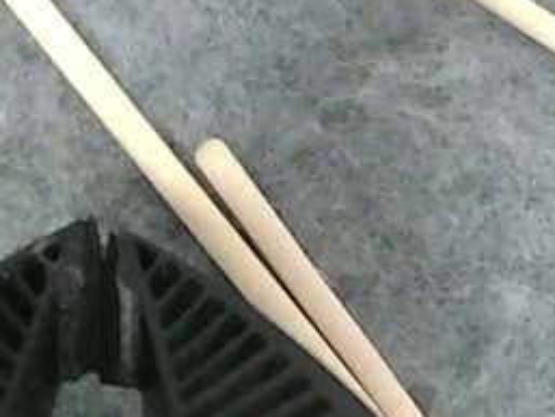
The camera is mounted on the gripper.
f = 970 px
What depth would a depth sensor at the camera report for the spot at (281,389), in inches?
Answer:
About 4.1 inches.
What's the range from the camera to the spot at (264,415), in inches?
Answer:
About 4.0 inches.
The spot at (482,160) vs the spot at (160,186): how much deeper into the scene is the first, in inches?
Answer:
About 1.2 inches.
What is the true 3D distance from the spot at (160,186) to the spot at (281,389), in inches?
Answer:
About 2.2 inches.
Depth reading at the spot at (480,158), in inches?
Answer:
About 7.2 inches.
